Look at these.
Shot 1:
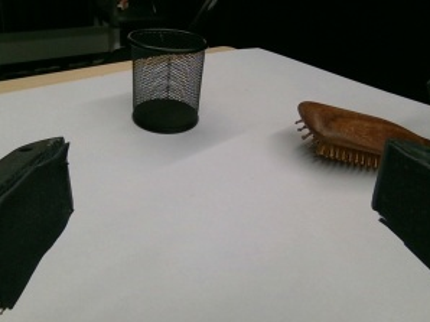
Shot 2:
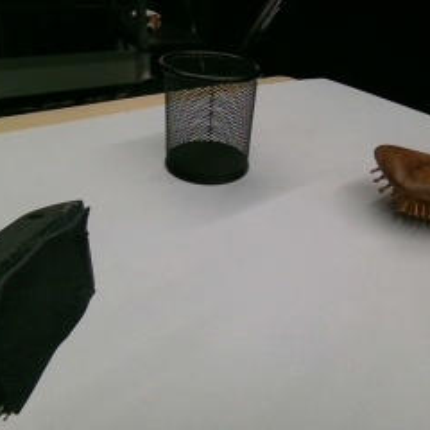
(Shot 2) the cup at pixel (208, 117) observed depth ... 32.5 cm
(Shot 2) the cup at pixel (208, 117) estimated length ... 12.7 cm
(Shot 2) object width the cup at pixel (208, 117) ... 7.6 cm
